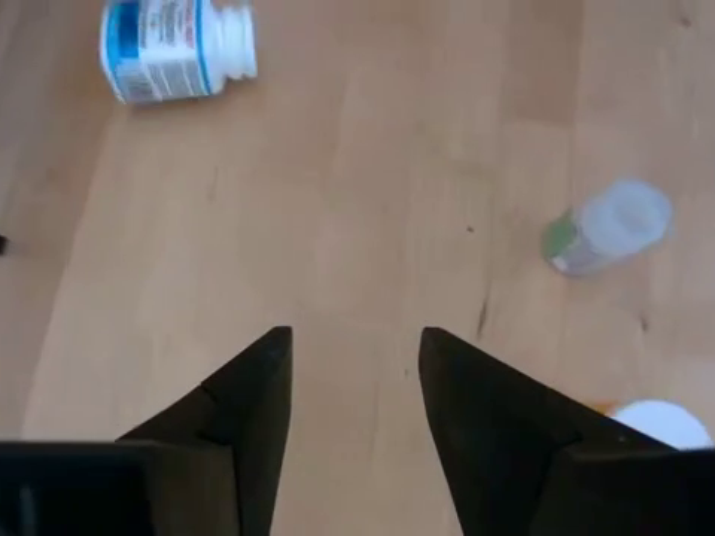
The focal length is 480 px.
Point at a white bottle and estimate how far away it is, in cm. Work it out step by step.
Pixel: (178, 45)
Endpoints: (100, 52), (253, 52)
Size in pixels = 253 - 100 = 153 px
Real size ~ 8.6 cm
Depth = focal length * real size / size in pixels = 480 * 8.6 / 153 = 27.0 cm
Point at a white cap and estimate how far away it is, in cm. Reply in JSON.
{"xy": [654, 417], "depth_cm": 18.3}
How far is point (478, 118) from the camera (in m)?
0.302
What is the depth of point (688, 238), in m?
0.281
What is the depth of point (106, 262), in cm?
28.4
